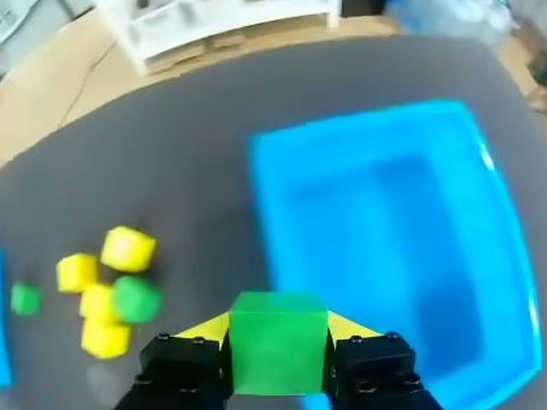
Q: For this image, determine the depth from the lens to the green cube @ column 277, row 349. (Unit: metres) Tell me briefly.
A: Roughly 0.091 meters from the viewpoint.
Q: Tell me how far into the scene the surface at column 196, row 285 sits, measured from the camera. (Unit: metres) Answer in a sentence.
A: It's about 0.228 meters away.
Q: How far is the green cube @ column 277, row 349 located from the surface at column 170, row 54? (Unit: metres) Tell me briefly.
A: Straight line: 1.646 meters.
